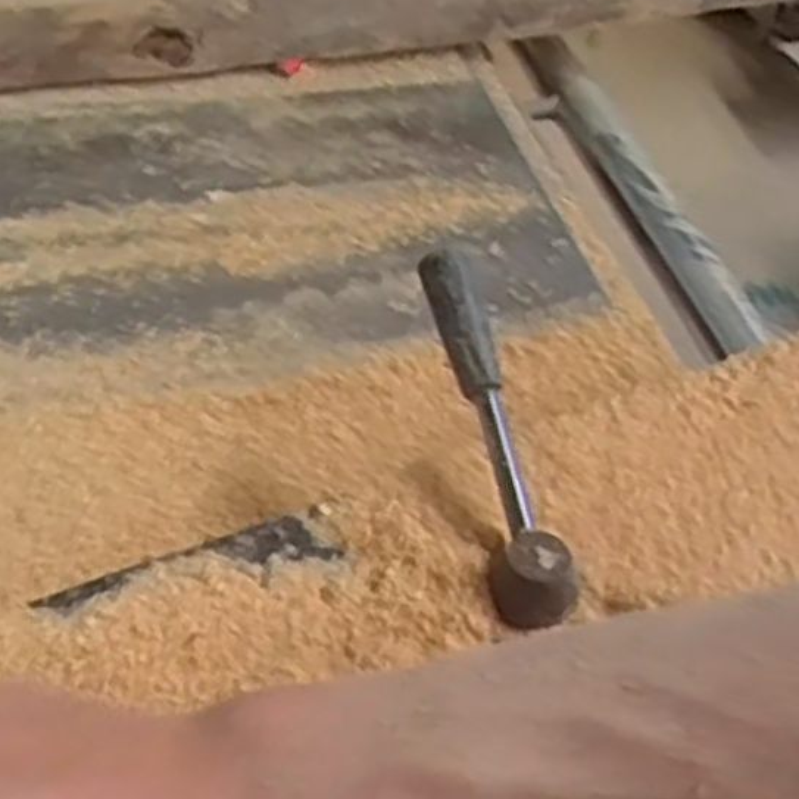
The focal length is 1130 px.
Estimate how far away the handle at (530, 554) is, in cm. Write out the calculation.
Endpoints: (451, 252), (545, 629)
Real size ≈ 15.6 cm
Size in the image = √((545 - 451)² + (629 - 252)²) = 389 px
Depth = focal length · real size / size in the image = 1130 · 15.6 / 389 = 45.3 cm
